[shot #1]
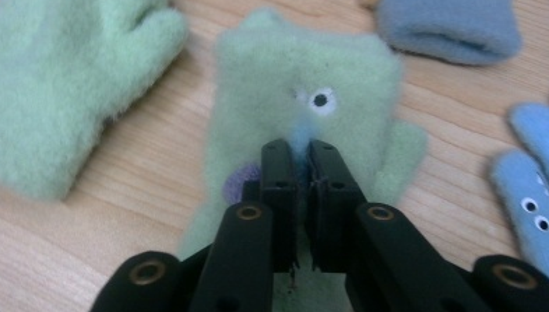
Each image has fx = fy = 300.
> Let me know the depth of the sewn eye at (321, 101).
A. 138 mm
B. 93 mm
B
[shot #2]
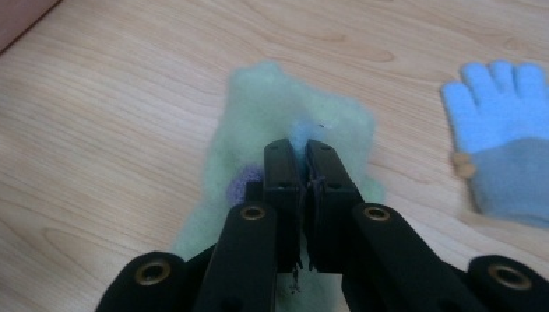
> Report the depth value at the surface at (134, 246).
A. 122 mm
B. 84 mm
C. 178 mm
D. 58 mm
C
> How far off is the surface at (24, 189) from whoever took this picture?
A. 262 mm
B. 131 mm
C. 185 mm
C
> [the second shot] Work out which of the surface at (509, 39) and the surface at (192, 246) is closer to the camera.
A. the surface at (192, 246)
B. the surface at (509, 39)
A
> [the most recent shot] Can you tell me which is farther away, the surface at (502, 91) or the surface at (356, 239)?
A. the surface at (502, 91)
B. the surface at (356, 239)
A
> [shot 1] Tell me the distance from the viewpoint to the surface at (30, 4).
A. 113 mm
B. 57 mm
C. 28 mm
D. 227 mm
A
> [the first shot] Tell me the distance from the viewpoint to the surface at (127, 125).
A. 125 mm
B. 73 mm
A
